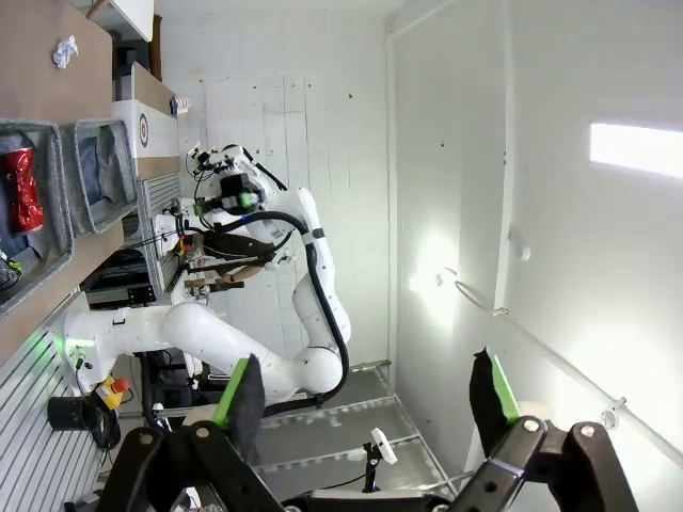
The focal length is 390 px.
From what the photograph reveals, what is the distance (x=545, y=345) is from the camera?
2.103m

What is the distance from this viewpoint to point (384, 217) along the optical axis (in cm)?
393.8

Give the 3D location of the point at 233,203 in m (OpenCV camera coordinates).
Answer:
(-0.239, -0.125, 0.785)

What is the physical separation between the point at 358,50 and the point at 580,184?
8.370ft

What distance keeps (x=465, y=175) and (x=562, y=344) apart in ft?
4.674

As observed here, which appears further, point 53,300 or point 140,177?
point 140,177

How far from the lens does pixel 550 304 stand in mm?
2076

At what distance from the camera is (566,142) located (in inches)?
70.53

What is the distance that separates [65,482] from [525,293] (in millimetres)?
2458

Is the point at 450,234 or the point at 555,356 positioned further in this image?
the point at 450,234

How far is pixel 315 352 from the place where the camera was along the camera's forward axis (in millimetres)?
912

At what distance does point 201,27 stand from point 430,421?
439.3 cm

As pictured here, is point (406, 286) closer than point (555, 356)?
No

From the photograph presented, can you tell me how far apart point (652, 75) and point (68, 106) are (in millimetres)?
2056

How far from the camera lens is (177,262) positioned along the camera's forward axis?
233.0 centimetres

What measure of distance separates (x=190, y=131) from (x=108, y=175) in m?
2.656

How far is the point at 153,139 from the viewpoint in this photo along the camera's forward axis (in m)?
1.875

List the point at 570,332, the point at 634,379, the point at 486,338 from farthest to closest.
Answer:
the point at 486,338 > the point at 570,332 > the point at 634,379

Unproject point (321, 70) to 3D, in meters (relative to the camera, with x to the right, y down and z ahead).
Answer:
(-0.235, -1.800, 3.330)

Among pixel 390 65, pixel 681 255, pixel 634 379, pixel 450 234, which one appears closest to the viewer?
pixel 681 255

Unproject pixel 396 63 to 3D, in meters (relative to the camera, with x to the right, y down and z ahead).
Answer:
(0.483, -1.937, 3.408)

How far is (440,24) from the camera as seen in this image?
2679mm

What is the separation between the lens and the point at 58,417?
24.38 inches
